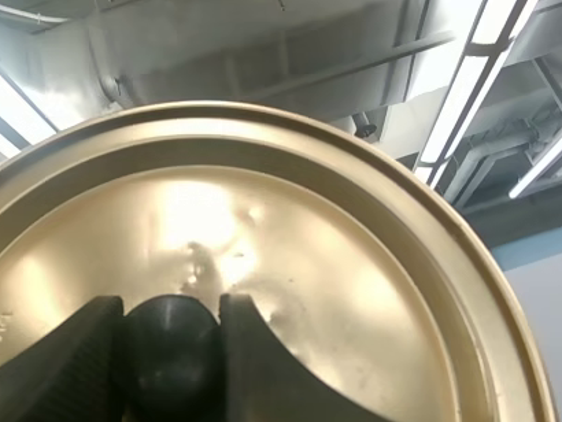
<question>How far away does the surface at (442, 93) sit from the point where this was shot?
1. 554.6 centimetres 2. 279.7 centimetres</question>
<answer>2</answer>
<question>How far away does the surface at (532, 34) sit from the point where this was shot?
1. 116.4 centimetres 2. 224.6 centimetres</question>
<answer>2</answer>
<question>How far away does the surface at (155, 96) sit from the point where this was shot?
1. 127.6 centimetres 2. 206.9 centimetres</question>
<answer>2</answer>
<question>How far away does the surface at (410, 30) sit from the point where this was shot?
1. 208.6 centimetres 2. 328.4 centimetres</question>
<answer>1</answer>
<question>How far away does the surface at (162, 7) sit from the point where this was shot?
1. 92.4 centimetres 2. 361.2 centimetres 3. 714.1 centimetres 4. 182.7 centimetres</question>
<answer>4</answer>
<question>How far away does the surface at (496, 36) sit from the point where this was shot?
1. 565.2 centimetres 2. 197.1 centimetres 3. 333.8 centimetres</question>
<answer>2</answer>
